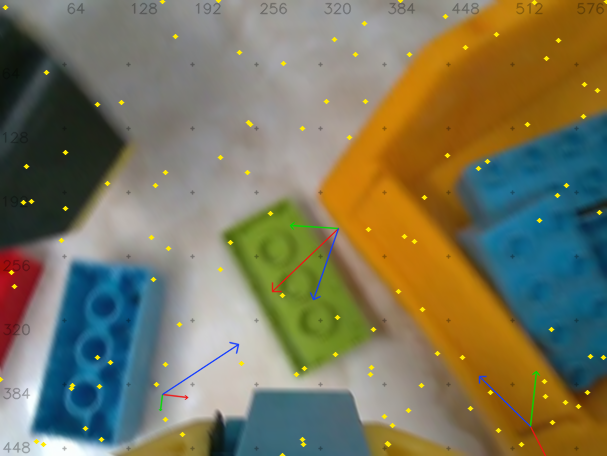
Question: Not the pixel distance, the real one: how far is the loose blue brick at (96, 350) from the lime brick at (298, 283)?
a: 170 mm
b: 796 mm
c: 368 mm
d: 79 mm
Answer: d

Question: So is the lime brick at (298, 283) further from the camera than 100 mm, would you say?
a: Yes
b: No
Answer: a

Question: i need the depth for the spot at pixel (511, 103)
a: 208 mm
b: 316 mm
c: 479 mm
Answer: a

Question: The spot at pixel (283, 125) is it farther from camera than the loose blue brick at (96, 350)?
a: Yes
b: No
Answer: a

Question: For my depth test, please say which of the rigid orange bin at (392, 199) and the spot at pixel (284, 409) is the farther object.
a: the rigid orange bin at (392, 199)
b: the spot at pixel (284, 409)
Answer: a

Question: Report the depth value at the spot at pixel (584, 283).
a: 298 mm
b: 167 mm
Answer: b

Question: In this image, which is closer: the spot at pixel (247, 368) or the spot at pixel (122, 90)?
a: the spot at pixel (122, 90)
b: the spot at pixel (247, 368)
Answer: b

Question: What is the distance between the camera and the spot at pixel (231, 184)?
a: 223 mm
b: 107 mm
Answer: a

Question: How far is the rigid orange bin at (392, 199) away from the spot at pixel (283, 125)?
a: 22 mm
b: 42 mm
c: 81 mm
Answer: c

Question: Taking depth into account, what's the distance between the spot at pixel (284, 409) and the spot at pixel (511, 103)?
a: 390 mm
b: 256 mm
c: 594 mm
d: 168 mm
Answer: d

